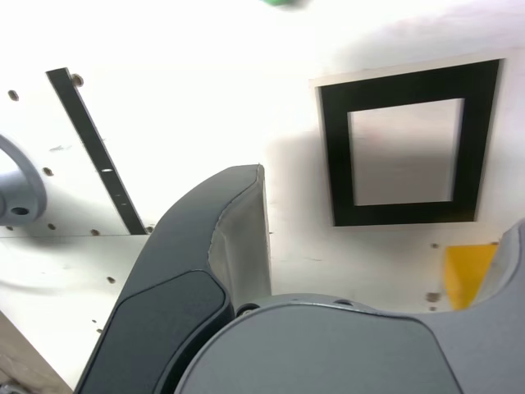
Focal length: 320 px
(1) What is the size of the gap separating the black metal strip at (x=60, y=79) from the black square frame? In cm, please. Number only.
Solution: 17.1
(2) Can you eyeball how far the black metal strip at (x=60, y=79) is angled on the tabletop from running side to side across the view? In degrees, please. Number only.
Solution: 77
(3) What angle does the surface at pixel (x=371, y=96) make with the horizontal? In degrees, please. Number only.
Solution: 0
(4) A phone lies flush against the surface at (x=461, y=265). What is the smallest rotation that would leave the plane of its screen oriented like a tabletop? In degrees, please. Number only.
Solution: 88
